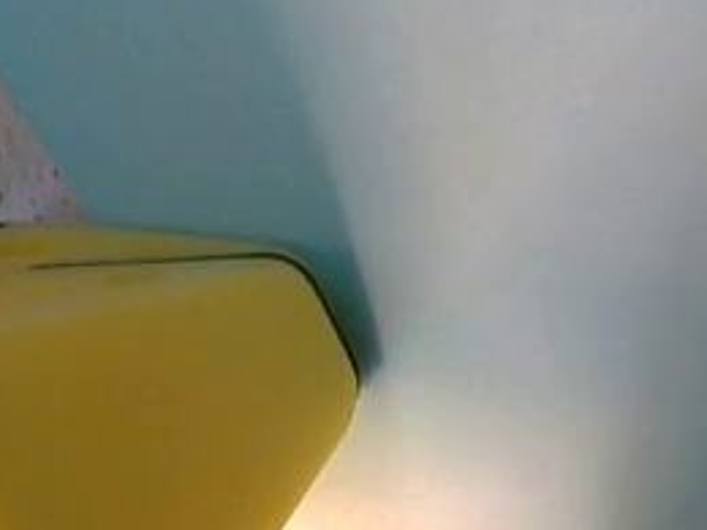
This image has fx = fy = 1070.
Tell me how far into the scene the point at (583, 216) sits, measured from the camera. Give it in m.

0.074 m

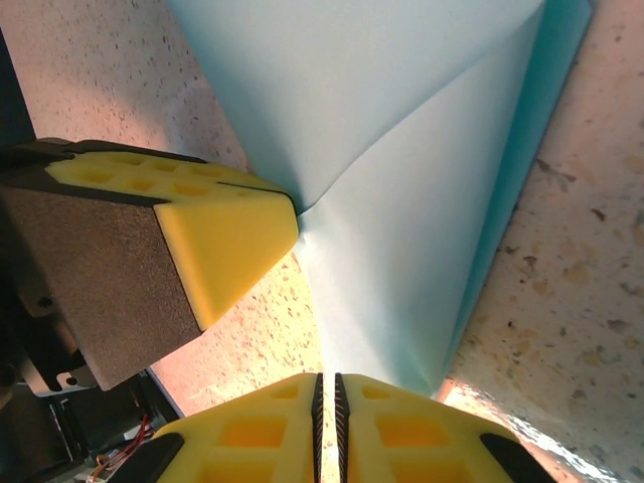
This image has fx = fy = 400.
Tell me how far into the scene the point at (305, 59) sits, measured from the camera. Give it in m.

0.099 m

